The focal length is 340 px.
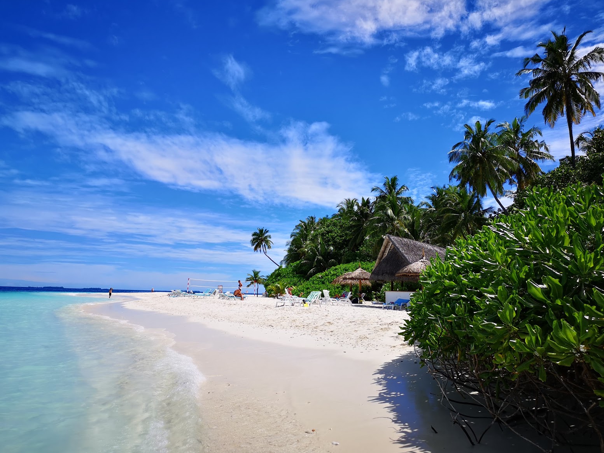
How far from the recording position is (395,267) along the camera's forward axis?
20046 mm

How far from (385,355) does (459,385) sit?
2.62m

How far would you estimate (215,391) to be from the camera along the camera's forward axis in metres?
5.01

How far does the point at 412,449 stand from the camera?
3015mm

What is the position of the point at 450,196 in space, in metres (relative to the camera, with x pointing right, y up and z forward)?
(11.63, 2.37, 26.42)

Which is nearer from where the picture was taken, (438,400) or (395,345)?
(438,400)

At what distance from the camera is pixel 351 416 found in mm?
3871

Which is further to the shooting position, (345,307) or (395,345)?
(345,307)

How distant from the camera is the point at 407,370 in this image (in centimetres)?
542

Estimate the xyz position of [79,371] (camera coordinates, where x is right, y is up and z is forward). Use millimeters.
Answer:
(-4564, -2992, 6869)

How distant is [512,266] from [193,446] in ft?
11.1

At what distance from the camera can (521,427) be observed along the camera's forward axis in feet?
10.5

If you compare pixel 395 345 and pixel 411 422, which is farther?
pixel 395 345

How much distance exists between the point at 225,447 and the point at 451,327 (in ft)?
8.12

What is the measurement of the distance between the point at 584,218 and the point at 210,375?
5.78 meters

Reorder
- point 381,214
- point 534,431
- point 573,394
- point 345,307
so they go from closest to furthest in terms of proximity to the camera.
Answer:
point 573,394 → point 534,431 → point 345,307 → point 381,214

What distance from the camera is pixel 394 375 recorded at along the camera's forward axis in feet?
17.2

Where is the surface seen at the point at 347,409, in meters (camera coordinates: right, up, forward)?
(0.55, -2.22, 4.08)

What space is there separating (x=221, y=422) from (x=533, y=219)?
152 inches

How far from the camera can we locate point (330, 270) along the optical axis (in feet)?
89.4

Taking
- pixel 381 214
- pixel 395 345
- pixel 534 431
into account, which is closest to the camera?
pixel 534 431

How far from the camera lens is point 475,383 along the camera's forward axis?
135 inches

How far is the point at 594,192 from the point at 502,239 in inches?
28.7
